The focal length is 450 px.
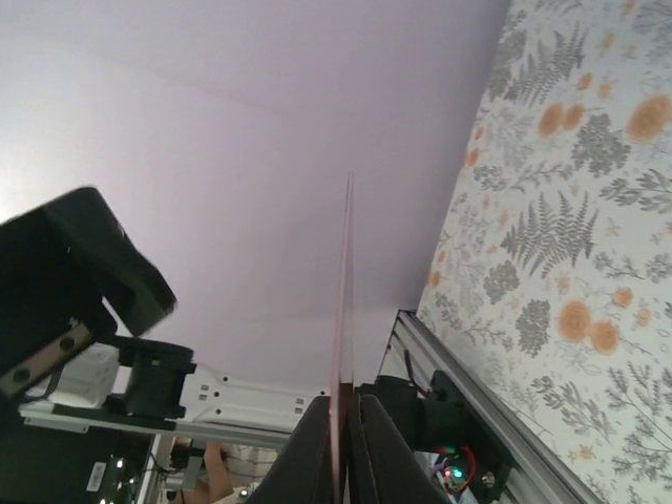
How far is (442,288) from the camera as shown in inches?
27.99

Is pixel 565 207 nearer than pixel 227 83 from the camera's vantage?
Yes

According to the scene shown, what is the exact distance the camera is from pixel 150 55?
681 millimetres

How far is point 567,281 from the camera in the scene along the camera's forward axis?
0.451 meters

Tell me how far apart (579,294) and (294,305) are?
49.6 cm

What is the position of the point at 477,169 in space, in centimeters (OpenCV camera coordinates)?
(21.7, -12.6, 69.0)

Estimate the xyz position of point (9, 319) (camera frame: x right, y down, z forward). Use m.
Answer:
(-0.129, 0.027, 0.178)

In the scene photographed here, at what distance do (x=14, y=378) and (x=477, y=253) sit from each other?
564 mm

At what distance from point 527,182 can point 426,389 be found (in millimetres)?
330

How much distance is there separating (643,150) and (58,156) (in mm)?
763

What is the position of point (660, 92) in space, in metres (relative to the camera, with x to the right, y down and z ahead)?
(0.287, -0.141, 0.391)

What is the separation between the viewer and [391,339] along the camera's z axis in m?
0.857

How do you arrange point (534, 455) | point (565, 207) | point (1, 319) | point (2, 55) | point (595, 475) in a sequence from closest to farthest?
point (1, 319)
point (595, 475)
point (534, 455)
point (565, 207)
point (2, 55)

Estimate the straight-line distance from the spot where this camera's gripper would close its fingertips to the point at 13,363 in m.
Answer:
0.156

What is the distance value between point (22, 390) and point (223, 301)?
0.618 metres

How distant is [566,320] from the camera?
0.441 metres

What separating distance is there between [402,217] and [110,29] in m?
0.542

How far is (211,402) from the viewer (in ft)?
1.584

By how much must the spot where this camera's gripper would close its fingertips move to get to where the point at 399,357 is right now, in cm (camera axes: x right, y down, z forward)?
(11.0, 15.4, 70.7)

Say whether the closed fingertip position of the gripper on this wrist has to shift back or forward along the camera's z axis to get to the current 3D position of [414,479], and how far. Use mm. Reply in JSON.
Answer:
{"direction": "back", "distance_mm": 37}

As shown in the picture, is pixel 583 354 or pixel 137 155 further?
pixel 137 155

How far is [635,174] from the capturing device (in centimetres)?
39.9

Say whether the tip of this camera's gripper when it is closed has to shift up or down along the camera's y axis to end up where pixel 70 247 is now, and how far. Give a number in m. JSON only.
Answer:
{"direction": "up", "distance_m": 0.037}

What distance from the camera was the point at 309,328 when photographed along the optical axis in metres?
0.831

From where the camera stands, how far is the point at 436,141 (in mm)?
784

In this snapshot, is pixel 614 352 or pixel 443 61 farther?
pixel 443 61

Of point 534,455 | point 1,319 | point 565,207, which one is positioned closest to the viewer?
point 1,319
